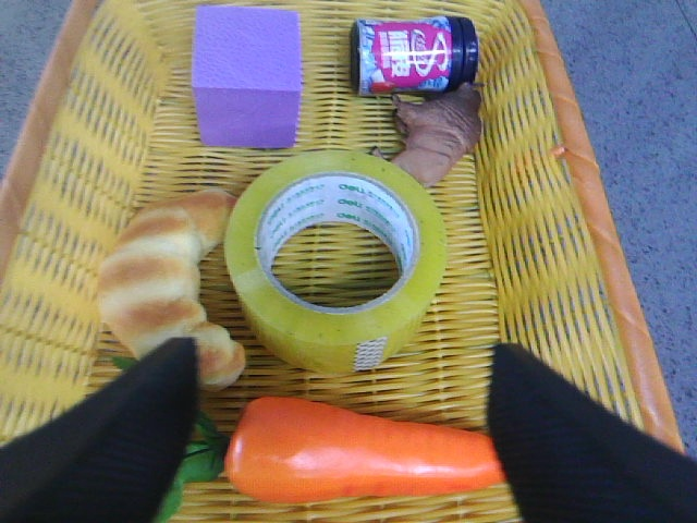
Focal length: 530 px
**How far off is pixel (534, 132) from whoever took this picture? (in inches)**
approximately 12.6 in

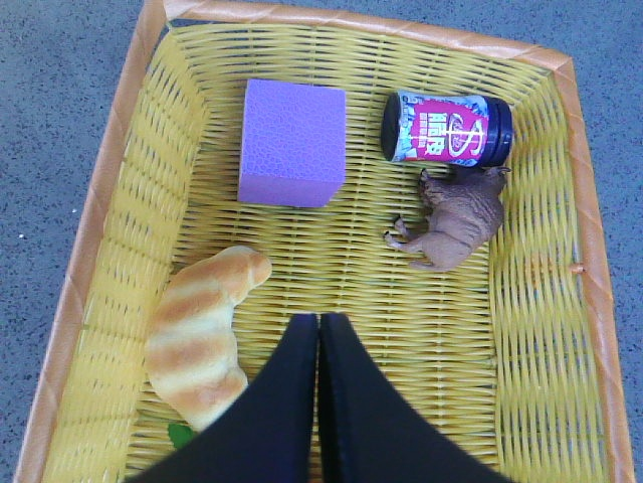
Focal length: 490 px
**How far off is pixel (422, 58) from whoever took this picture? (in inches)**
approximately 13.3 in

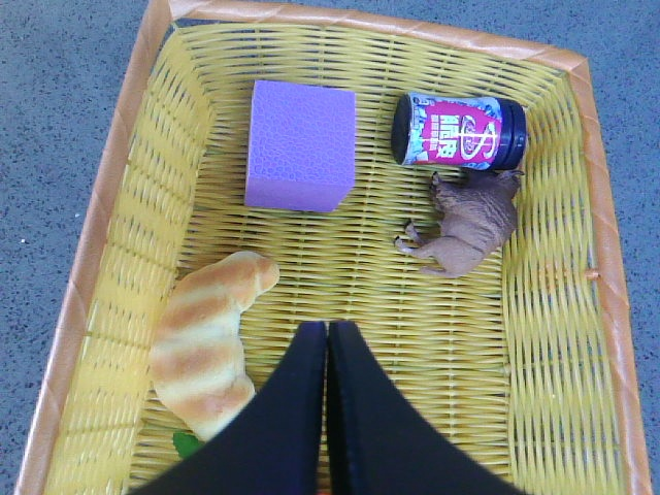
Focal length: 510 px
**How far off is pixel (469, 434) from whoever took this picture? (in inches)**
approximately 12.2 in

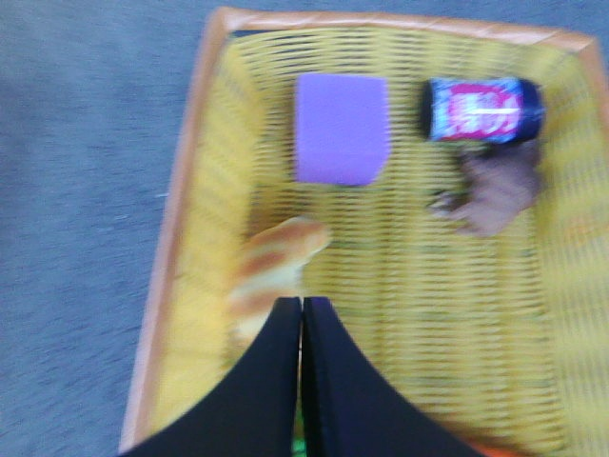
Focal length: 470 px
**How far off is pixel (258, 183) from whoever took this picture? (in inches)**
approximately 14.2 in

